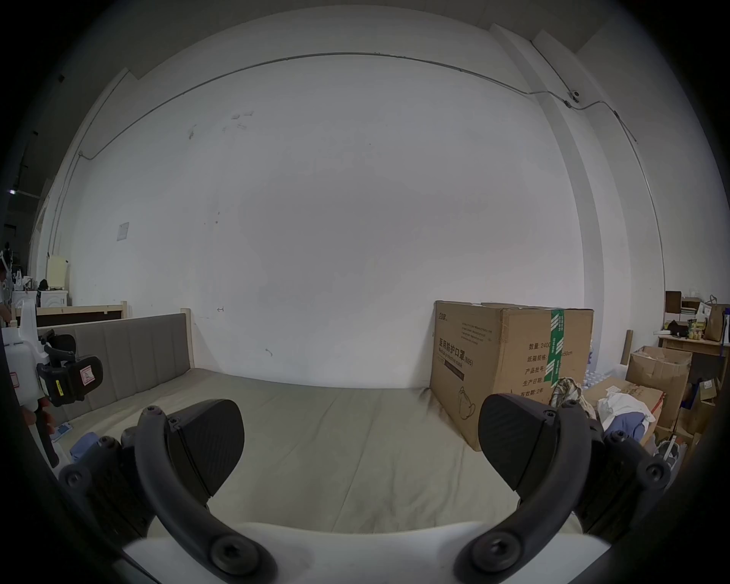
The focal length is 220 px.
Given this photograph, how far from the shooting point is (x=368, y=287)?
3.755 feet

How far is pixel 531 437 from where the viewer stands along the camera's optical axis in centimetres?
4.7

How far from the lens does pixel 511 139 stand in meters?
1.154

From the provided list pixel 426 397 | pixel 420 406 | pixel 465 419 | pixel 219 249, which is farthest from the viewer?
pixel 219 249

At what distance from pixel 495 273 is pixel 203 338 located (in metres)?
1.868

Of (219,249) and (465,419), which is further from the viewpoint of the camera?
(219,249)

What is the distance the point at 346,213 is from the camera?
114.3 cm

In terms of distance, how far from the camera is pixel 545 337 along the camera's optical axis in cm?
54.4

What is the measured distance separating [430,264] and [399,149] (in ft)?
2.455

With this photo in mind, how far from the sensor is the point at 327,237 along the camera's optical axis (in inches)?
44.90

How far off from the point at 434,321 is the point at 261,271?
39.78 inches

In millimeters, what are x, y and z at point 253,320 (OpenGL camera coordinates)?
(-638, -158, -1128)

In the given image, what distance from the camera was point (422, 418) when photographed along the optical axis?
803 mm

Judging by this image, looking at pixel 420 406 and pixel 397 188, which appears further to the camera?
pixel 397 188

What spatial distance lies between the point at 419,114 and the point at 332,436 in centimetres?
190.4

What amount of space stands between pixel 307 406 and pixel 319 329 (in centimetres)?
41.0

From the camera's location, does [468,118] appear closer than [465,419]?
No

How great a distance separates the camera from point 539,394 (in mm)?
540

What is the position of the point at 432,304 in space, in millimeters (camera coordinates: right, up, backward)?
(368, -66, -1152)

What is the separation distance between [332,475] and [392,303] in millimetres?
855

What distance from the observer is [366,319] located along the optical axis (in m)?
1.143

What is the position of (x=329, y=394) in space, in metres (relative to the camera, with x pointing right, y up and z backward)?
(-0.186, -0.522, -1.023)

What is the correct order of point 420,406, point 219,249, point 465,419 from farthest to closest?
point 219,249
point 420,406
point 465,419
